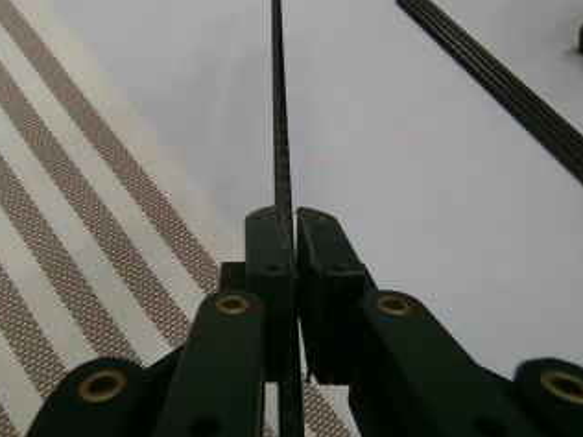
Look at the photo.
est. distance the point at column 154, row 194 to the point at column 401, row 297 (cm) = 12.7
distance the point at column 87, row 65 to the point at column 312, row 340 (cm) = 18.2
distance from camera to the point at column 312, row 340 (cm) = 8.3
